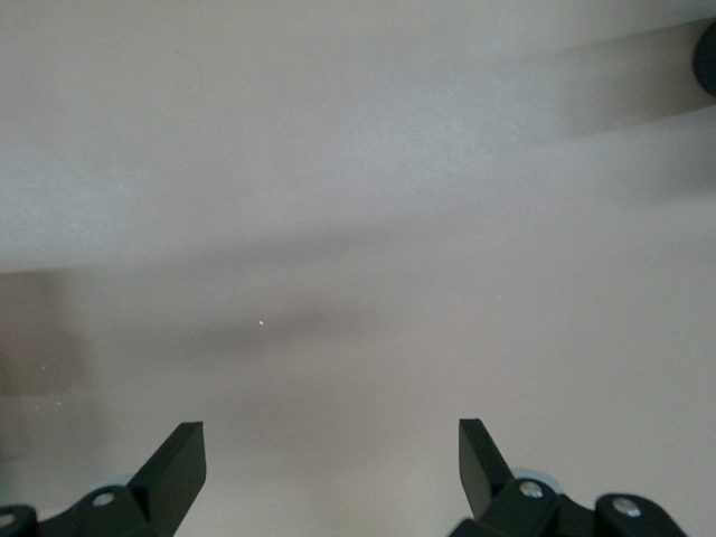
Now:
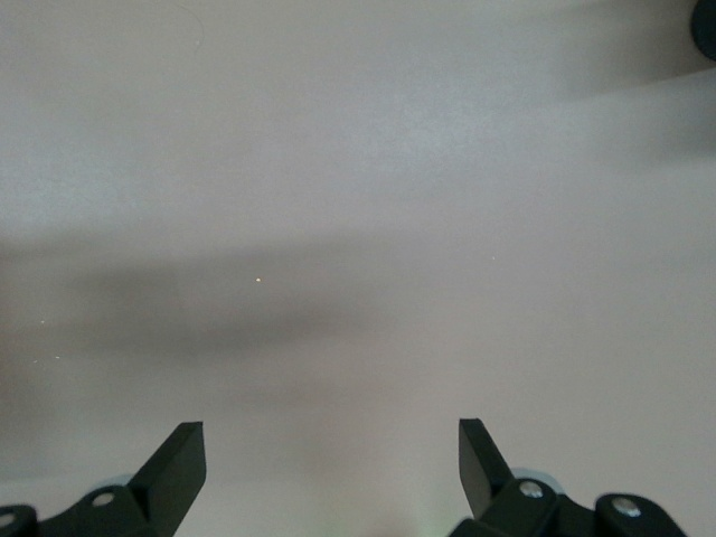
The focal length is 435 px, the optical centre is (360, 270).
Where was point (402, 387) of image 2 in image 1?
[407, 426]
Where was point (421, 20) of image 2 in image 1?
[422, 61]
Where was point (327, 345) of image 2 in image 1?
[331, 385]
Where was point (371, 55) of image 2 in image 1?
[372, 96]
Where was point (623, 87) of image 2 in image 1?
[627, 125]
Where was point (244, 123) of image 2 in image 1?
[244, 166]
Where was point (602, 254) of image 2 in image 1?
[608, 291]
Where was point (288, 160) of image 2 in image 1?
[289, 202]
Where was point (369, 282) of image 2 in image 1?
[373, 322]
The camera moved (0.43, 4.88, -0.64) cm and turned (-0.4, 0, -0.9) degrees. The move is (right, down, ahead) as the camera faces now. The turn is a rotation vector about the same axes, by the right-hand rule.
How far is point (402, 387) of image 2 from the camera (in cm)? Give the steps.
In image 1: (407, 426)
Lens distortion: small
With the camera's turn undone = (407, 426) rotated by (0.4, 0, 0.9) degrees = (404, 423)
Shift in y = 423 - 387 = 36 px
Pixels from centre = 423 - 270 = 153 px
Depth = (focal length · move down - pixels from centre · move ahead) / shift = (435 · 4.88 - 153 · (-0.64)) / 36 = (2122.8 - (-97.92)) / 36 = 2220.72 / 36 = 61.7 cm
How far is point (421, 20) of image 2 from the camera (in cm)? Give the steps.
In image 1: (422, 61)
Lens distortion: small
With the camera's turn undone = (422, 61) rotated by (0.4, 0, 0.9) degrees = (426, 58)
Shift in y = 58 - 20 = 38 px
Pixels from centre = 58 - 270 = -212 px
Depth = (focal length · move down - pixels from centre · move ahead) / shift = (435 · 4.88 - (-212) · (-0.64)) / 38 = (2122.8 - 135.68) / 38 = 1987.12 / 38 = 52.3 cm
